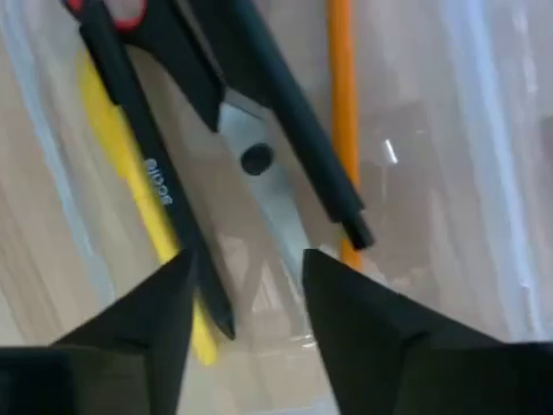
[request] In a Cartesian frame with y pointing up over the image, would subtracting the y of the orange pencil at x=345, y=105 from the y of the yellow pen at x=137, y=173 give a negative or positive number?
[reply] negative
[request] Where would you grab the yellow pen at x=137, y=173, its right or left side, to pull it out toward the nearest side edge of the image?
[reply] left
[request] If the photo is rotated 90 degrees clockwise, which ends up farther left: the yellow pen at x=137, y=173 or the orange pencil at x=345, y=105?
[reply] the yellow pen
[request] Which arrow key, right or left, moves a cursor on this image from the yellow pen at x=137, y=173 toward the orange pencil at x=345, y=105?
[reply] right
